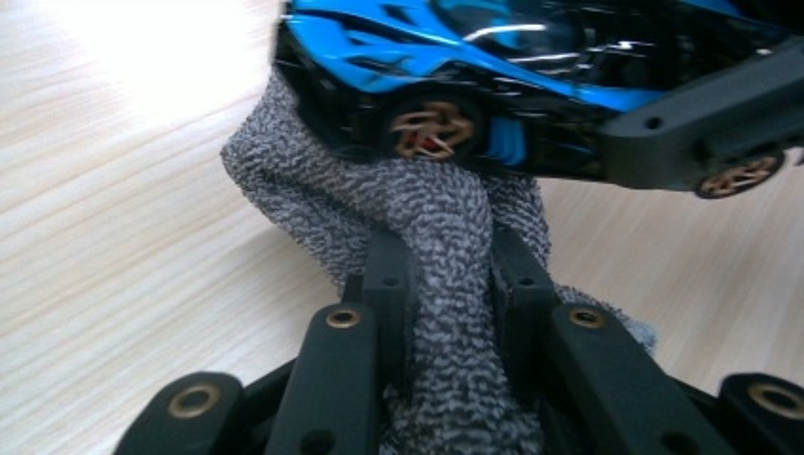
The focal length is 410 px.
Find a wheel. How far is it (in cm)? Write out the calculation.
Position in the image: (433, 126)
Edges: (382, 122), (484, 131)
Size in pixels = sqrt((484 - 382)^2 + (131 - 122)^2) = 102 px
True size: about 2.4 cm
Depth = focal length * true size / size in pixels = 410 * 2.4 / 102 = 9.6 cm
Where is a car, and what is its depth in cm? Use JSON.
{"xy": [484, 84], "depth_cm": 8.6}
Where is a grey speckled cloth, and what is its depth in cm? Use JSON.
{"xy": [325, 196], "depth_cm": 10.1}
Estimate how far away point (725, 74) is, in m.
0.08
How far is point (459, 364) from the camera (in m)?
0.07
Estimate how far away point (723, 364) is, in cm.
18.2
